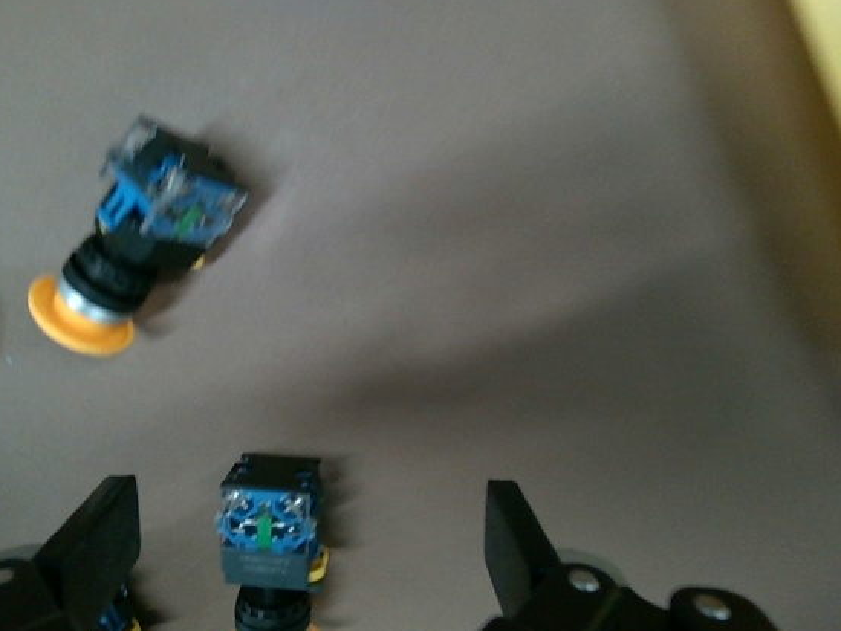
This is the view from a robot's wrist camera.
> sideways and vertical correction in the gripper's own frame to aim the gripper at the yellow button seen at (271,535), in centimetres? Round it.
Aligning the claw with the yellow button seen at (271,535) in the tool frame takes 2 centimetres left and 4 centimetres down.
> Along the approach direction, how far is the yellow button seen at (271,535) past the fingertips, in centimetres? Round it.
The approach-axis offset between the TCP and the yellow button seen at (271,535) is 4 centimetres.
